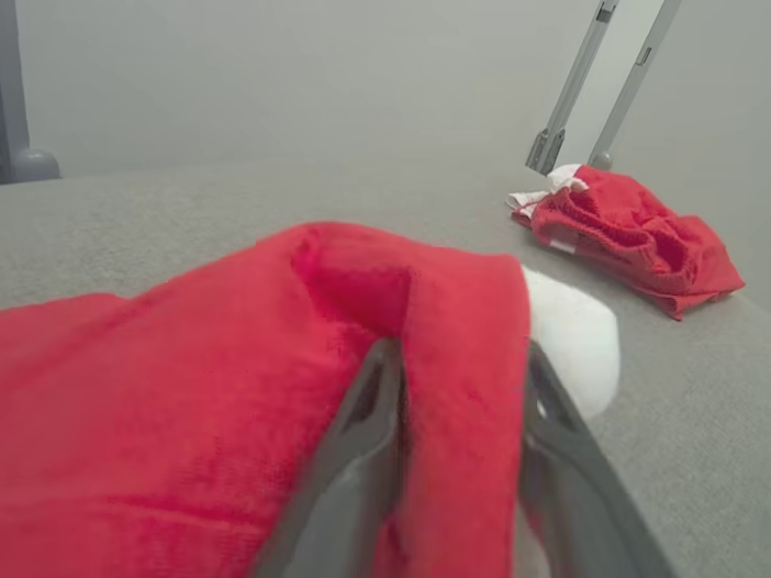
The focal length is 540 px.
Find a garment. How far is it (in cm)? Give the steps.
Position in the image: (595, 218)
Edge pixels: (551, 190), (731, 291)
Apparent size = √((731 - 551)² + (291 - 190)²) = 206 px
Physical size ≈ 16.0 cm
Distance = focal length × physical size / apparent size = 540 × 16.0 / 206 = 41.9 cm
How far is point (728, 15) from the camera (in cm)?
93.5
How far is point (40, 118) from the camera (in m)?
0.51
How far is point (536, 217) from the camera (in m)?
0.39
